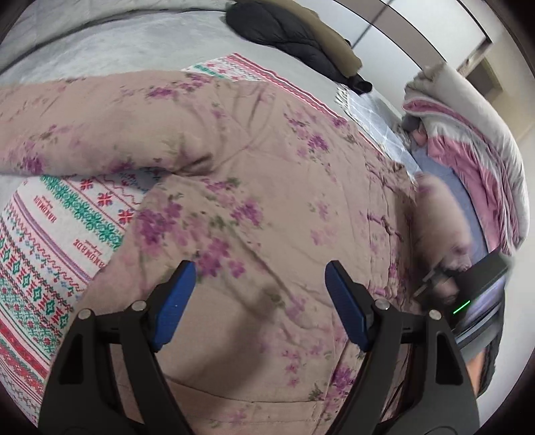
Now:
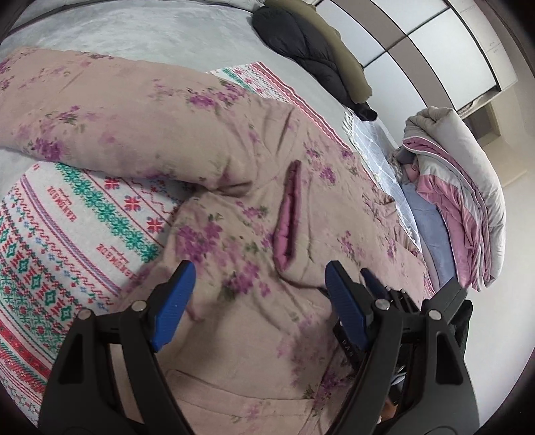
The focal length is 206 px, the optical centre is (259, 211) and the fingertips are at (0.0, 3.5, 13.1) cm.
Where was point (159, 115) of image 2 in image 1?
[119, 112]
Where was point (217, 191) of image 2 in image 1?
[181, 172]
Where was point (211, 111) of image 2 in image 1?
[169, 99]
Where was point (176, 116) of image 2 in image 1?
[133, 110]
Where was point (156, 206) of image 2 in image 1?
[127, 198]
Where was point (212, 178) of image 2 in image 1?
[168, 157]
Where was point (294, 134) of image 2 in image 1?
[269, 106]
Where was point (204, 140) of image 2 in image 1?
[158, 124]
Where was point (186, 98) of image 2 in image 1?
[145, 94]
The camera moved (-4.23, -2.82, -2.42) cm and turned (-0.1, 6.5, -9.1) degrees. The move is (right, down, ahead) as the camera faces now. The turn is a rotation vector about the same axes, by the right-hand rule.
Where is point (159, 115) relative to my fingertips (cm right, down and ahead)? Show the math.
Same point in image 1: (119, 112)
Lens distortion: too large to triangulate
Depth by eye ~ 15.2 cm
Right of the camera ~ -8.7 cm
Down from the camera ~ -8.5 cm
Offset = (right, down, depth) - fingertips = (-8.7, -8.5, 15.2) - (0.0, 3.5, 13.1) = (-8.7, -12.0, 2.1) cm
Between the fingers? no
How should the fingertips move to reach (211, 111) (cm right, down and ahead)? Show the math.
Same point in image 1: (169, 99)
Lens distortion: too large to triangulate
Depth by eye ~ 18.4 cm
Right of the camera ~ -4.8 cm
Down from the camera ~ -9.9 cm
Offset = (right, down, depth) - fingertips = (-4.8, -9.9, 18.4) - (0.0, 3.5, 13.1) = (-4.8, -13.4, 5.3) cm
Between the fingers? no
